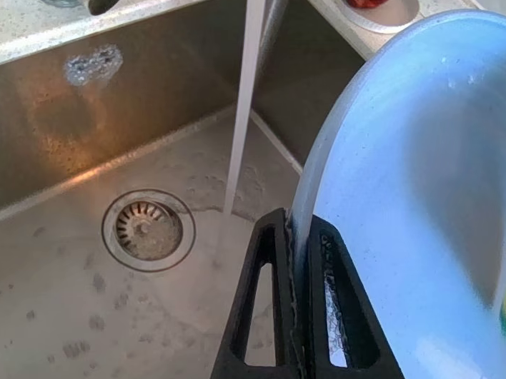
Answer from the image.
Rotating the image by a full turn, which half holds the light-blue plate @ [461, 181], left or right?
right
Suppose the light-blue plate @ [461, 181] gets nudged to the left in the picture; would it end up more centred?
yes
